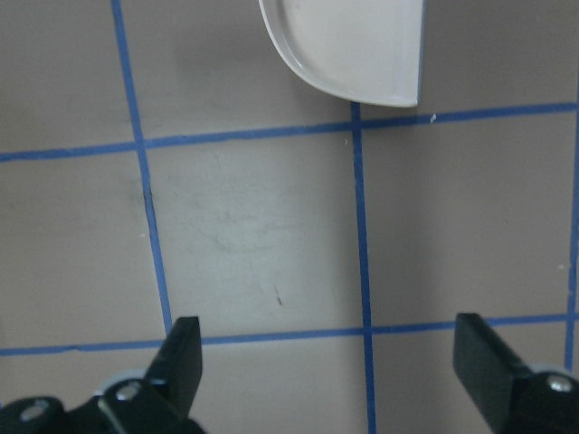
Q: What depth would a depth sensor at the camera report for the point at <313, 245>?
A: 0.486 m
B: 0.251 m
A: A
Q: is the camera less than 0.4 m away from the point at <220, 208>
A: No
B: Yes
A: A
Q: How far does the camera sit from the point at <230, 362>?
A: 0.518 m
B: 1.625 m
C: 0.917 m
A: A
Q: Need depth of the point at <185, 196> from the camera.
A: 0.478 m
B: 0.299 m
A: A
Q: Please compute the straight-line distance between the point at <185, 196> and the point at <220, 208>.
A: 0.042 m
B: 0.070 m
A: A
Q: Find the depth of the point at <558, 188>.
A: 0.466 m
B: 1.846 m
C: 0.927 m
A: A
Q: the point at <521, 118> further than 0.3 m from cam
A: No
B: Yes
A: B
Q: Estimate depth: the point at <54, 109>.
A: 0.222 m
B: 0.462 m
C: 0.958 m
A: B
